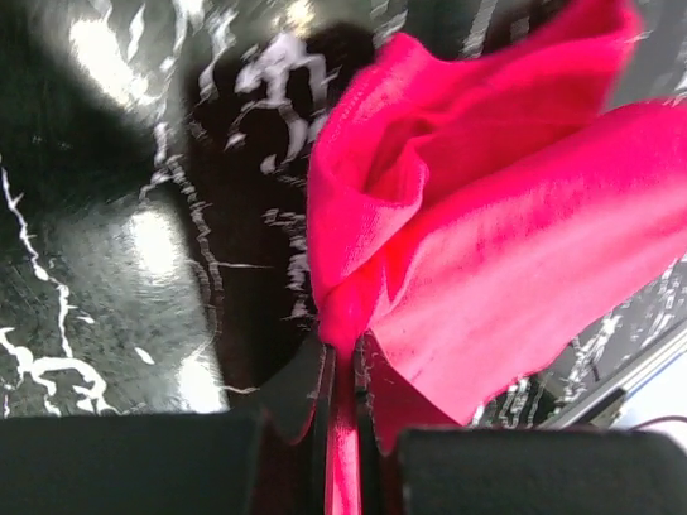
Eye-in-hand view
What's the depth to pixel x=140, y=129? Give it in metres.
0.148 metres
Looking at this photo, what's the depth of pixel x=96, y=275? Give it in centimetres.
16.1 centimetres
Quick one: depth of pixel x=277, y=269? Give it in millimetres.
203 millimetres
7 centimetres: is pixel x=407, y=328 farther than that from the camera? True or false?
true
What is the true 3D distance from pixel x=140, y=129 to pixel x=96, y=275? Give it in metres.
0.050 metres
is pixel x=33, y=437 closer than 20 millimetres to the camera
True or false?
false
